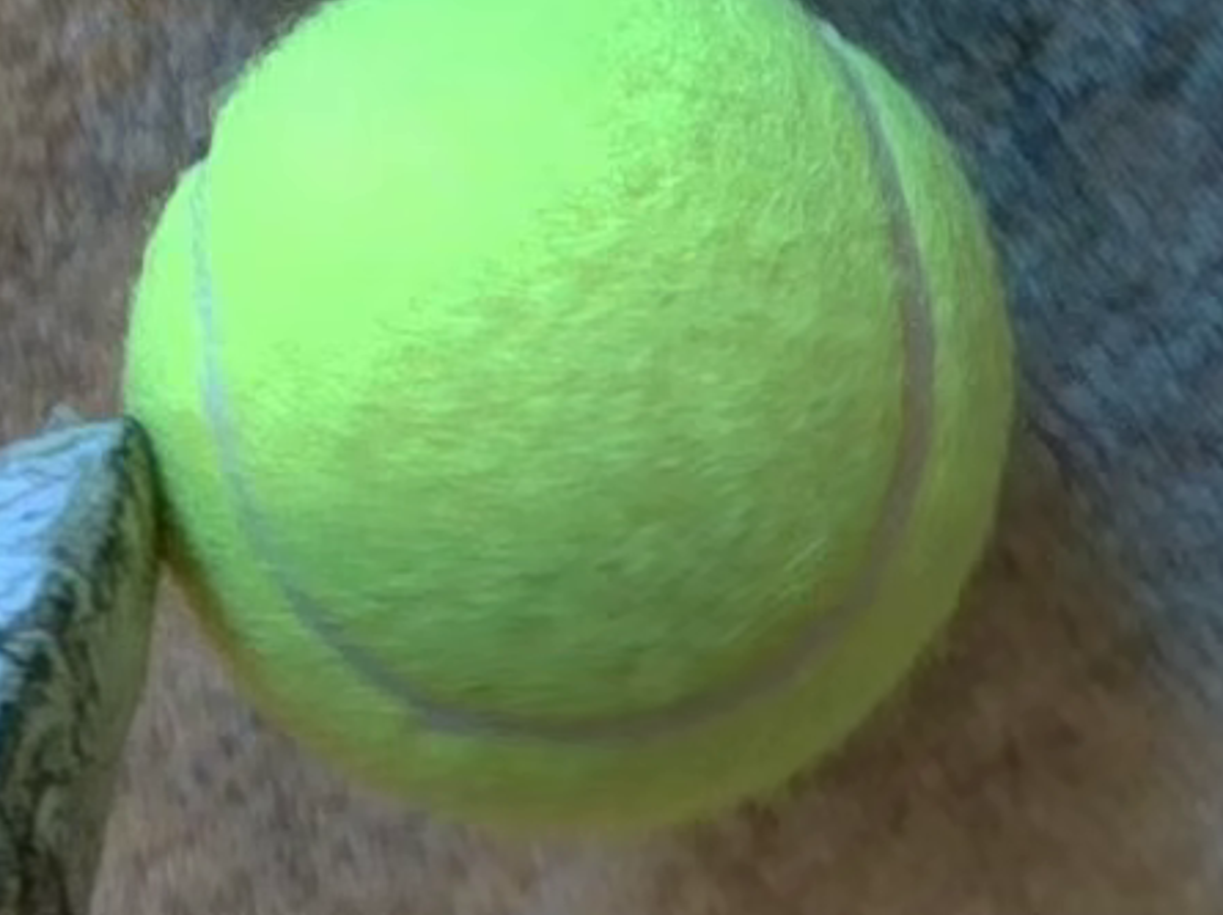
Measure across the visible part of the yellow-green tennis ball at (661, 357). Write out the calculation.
Real size ~ 5.9 cm
Edges: (166, 500), (993, 262)
Size in the image = sqrt((993 - 166)**2 + (500 - 262)**2) = 861 px
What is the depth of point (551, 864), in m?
0.194
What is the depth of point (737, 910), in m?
0.193
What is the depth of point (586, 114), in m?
0.107
